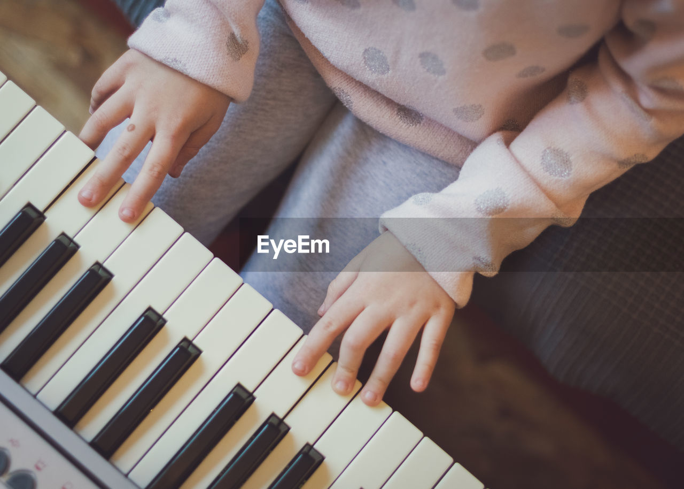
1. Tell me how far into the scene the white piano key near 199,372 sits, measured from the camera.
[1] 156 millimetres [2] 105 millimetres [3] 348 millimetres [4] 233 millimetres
[3]
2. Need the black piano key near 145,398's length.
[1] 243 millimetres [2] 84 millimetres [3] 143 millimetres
[2]
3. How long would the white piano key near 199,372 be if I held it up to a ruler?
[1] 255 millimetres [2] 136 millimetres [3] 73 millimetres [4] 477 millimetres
[2]
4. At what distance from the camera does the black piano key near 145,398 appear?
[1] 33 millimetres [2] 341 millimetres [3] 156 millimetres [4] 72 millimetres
[2]
